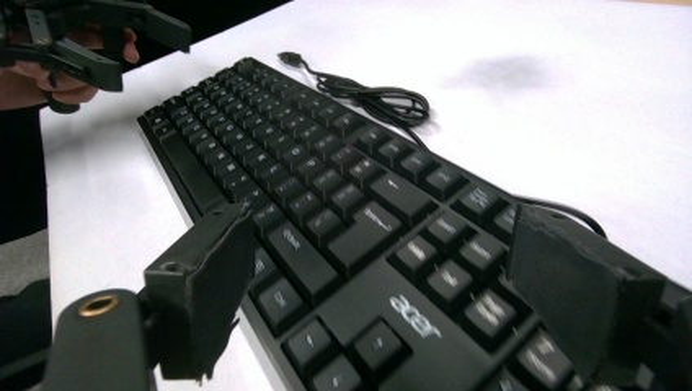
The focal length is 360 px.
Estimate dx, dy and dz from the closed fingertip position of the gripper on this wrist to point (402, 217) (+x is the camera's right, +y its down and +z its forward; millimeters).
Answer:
(18, 4, 59)

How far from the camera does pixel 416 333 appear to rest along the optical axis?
0.133m

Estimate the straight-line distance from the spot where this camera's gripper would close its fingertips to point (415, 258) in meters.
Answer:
0.048

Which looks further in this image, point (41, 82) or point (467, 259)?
point (41, 82)

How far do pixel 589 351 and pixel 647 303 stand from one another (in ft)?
0.043

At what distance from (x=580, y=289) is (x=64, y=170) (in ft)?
1.302

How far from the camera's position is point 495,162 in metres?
0.207

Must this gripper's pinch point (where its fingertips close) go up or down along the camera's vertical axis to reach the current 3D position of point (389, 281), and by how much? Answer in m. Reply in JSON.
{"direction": "down", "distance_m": 0.030}

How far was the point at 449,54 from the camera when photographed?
0.319 meters

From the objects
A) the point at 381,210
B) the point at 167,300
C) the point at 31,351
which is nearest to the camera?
the point at 167,300

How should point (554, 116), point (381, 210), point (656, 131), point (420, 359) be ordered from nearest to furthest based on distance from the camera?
1. point (420, 359)
2. point (381, 210)
3. point (656, 131)
4. point (554, 116)

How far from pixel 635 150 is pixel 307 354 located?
197 millimetres

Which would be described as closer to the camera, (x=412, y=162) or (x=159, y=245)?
(x=412, y=162)

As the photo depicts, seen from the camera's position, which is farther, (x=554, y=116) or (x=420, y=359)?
(x=554, y=116)

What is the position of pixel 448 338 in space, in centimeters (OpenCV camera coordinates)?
(3.7, 5.2, 12.9)

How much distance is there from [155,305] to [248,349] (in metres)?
0.108

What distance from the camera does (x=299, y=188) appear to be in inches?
7.96

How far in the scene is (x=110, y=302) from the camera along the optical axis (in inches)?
2.40

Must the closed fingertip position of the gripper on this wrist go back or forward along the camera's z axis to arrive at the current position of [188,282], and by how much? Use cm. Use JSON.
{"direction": "back", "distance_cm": 5.1}

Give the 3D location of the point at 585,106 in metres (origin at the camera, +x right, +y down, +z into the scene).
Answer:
(0.153, -0.057, 0.225)

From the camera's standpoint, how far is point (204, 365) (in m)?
0.066

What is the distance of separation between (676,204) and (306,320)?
0.173m

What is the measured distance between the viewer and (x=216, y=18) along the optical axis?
59.1 centimetres

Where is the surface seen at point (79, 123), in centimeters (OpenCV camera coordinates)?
(-29.6, -8.1, 39.2)

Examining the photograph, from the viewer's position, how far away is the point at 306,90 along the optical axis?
278 millimetres

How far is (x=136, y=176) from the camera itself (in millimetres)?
287

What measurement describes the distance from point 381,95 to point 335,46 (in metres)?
0.147
